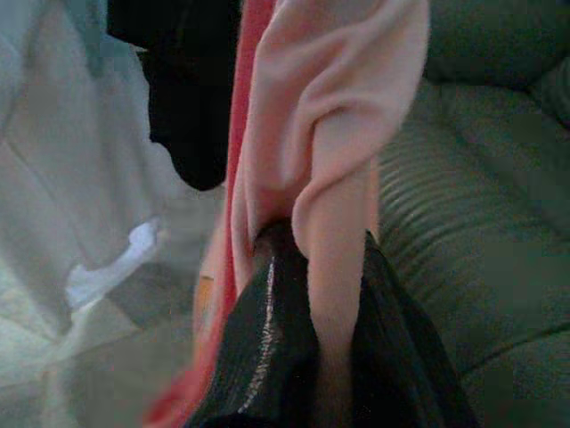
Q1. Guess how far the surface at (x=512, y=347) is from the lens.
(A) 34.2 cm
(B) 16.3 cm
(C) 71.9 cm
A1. A

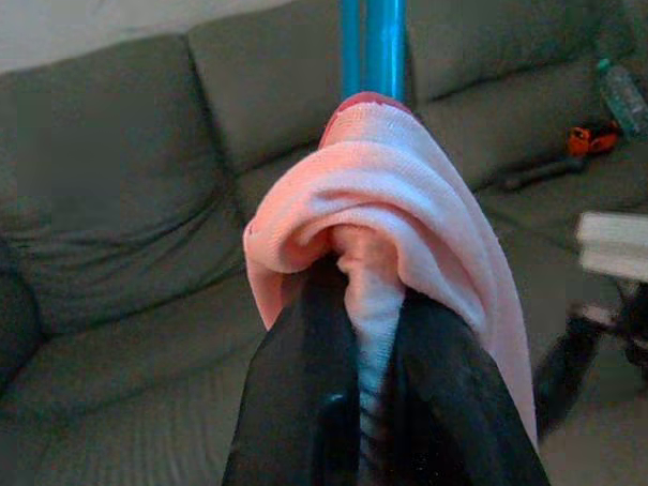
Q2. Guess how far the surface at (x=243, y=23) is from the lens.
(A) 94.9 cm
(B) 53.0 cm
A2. A

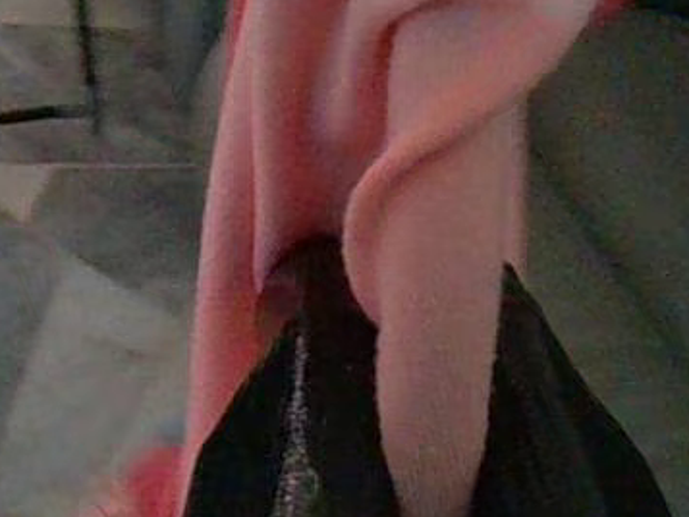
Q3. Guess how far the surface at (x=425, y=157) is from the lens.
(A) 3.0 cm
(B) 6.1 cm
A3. B

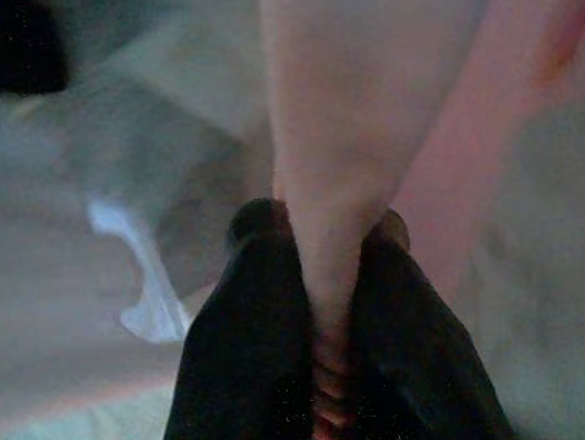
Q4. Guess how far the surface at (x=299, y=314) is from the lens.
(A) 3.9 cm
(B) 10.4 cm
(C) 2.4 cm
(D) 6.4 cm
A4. D

